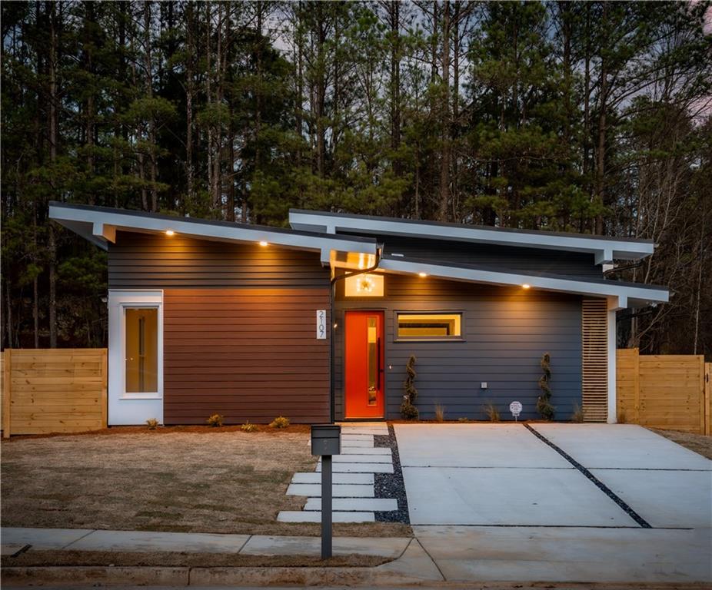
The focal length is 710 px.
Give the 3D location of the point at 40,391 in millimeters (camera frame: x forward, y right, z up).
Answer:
(12359, -5495, -1680)

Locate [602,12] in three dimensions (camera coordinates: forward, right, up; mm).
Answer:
(22719, 7887, 9043)

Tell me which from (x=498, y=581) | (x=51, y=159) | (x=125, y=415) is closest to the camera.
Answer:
(x=498, y=581)

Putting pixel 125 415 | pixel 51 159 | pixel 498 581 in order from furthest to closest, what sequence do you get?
pixel 51 159
pixel 125 415
pixel 498 581

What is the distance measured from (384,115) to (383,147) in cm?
142

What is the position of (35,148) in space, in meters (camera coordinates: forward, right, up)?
(23.16, -10.45, 4.78)

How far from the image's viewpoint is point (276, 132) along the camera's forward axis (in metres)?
23.3

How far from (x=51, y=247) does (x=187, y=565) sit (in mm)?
18039

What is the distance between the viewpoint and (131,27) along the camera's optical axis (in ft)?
77.0

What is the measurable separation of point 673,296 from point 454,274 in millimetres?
12563

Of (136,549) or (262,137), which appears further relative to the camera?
(262,137)

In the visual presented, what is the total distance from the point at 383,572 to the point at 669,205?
19.8 m

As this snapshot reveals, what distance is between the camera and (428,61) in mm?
22047

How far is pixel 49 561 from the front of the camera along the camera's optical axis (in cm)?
543

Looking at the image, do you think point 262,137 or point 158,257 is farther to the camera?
point 262,137

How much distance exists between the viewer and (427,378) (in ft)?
44.0

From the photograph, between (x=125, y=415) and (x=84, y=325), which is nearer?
(x=125, y=415)

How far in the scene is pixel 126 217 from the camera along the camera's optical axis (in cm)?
1213

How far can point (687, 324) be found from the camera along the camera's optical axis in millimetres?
23062

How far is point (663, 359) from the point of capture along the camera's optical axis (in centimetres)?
1398

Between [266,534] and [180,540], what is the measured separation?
0.77 metres

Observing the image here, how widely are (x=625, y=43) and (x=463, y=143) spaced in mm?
5954

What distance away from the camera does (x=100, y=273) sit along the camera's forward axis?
71.6 feet
